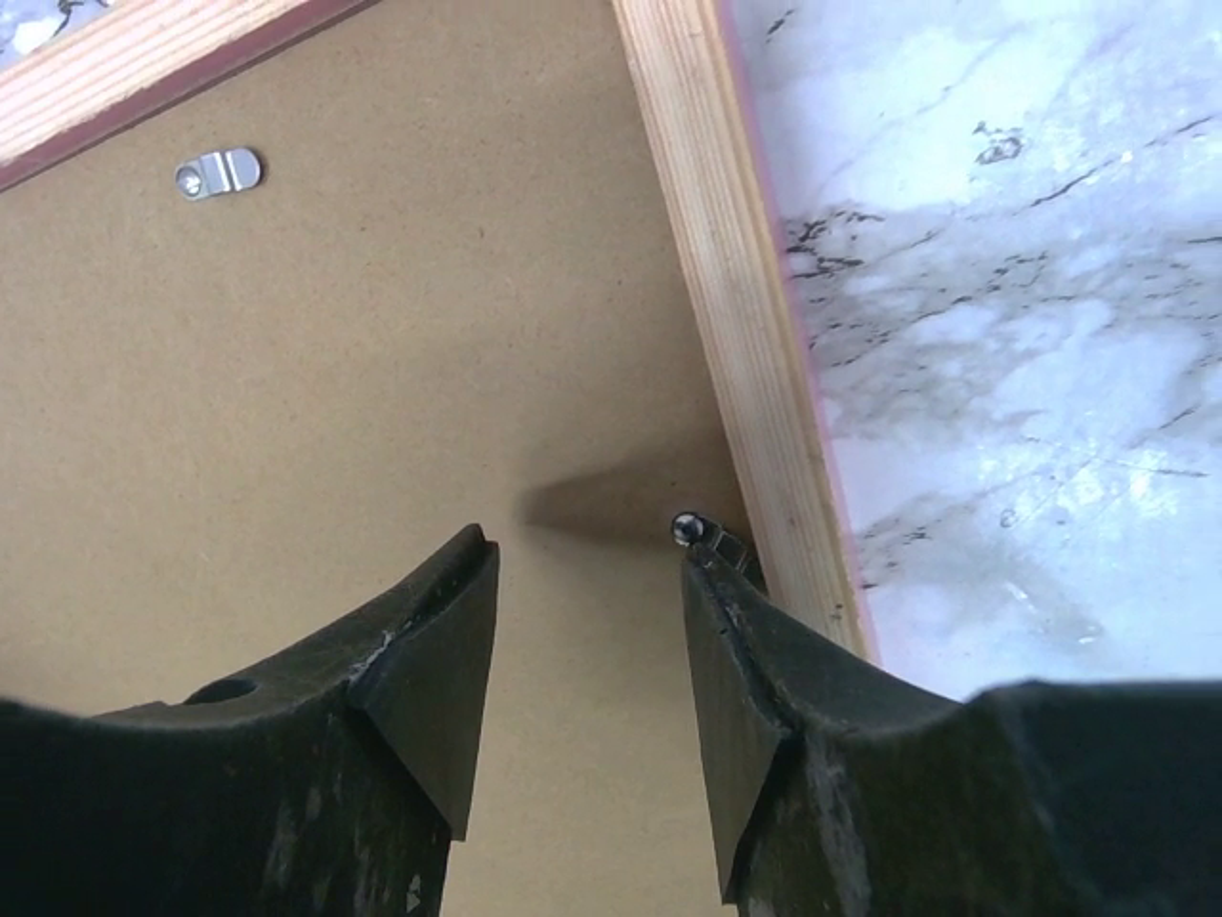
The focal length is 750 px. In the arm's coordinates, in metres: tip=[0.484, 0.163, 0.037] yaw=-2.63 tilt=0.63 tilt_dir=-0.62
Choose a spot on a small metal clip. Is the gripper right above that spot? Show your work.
Small metal clip: pixel (226, 170)
Spot straight below the gripper: (617, 527)
Offset right in the image: about -0.084 m
Offset up in the image: about 0.077 m
Image right, in the arm's axes = (cos(yaw), sin(yaw)) = (cos(-2.63), sin(-2.63)) = (-0.872, -0.490)
Image up, in the arm's axes = (-sin(yaw), cos(yaw)) = (0.490, -0.872)
Move = offset right * image right + offset up * image up = -0.084 * (-0.872, -0.490) + 0.077 * (0.490, -0.872) = (0.111, -0.026) m
New position = tip + move = (0.484, 0.163) + (0.111, -0.026) = (0.595, 0.137) m
Distance to move = sqrt(0.111^2 + (-0.026)^2) = 0.114 m
Lined up (within 0.02 m)? 0.114 >= 0.02, so no
